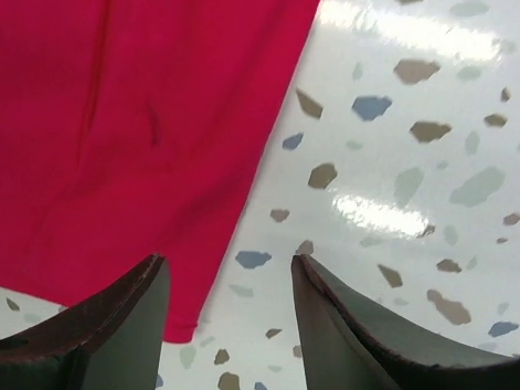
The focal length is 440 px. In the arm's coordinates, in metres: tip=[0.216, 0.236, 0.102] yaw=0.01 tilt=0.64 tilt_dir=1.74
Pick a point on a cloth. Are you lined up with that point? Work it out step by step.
Cloth: at (77, 95)
Spot straight below the gripper: (250, 204)
Gap right in the image ≈ -0.090 m
Gap up in the image ≈ 0.058 m
Image right, in the arm's axes = (cos(yaw), sin(yaw)) = (cos(0.01), sin(0.01)) = (1.000, 0.010)
Image up, in the arm's axes = (-sin(yaw), cos(yaw)) = (-0.010, 1.000)
Move = gap right × image right + gap up × image up = -0.090 × (1.000, 0.010) + 0.058 × (-0.010, 1.000) = (-0.091, 0.057) m
Goal = tip + move = (0.216, 0.236) + (-0.091, 0.057) = (0.125, 0.293) m
Distance to move = √((-0.091)² + 0.057²) = 0.107 m
Lined up (within 0.02 m)? 0.107 ≥ 0.02, so no
